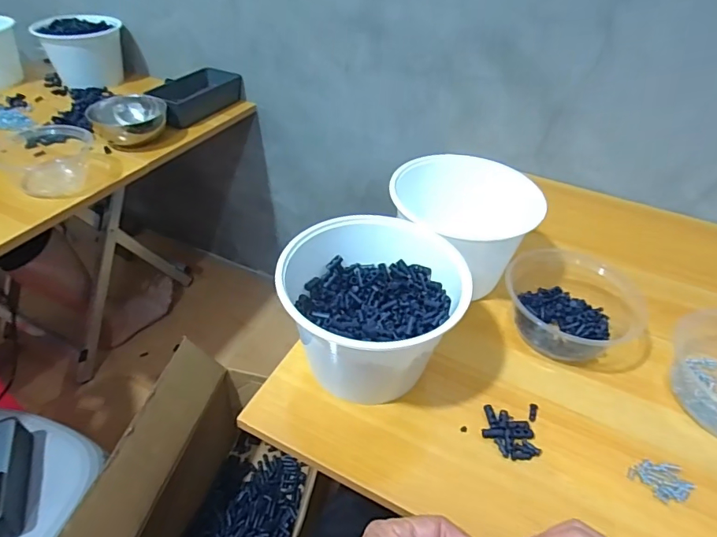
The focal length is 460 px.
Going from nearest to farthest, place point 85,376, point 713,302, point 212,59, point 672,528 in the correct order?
point 672,528 < point 713,302 < point 212,59 < point 85,376

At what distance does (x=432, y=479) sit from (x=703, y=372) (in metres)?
0.310

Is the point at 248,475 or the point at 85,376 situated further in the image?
the point at 85,376

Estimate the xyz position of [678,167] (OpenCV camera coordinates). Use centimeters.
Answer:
(47.1, -14.9, 68.4)

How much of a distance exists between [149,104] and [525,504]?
813 millimetres

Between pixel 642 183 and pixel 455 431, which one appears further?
pixel 642 183

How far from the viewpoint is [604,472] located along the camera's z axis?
401 mm

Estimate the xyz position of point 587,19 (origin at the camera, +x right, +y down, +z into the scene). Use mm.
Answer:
(309, -337, 623)

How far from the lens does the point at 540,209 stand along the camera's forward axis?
49.5 centimetres

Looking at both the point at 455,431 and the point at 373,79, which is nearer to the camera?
the point at 455,431

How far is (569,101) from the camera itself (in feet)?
2.299

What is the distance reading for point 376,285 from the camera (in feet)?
1.599

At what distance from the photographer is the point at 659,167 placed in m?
0.697

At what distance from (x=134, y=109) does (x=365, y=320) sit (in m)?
0.637

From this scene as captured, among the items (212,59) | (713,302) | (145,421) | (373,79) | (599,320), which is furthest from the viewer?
(212,59)

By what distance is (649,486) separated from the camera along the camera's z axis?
0.393m

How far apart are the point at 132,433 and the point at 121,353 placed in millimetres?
534

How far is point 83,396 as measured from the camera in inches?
40.94

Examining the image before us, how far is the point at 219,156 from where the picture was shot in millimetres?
1090

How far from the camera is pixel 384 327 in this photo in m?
0.432

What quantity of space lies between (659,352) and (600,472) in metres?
0.175

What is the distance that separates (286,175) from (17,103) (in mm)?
538

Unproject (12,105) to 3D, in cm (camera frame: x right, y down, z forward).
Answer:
(-67.1, -31.7, 88.7)
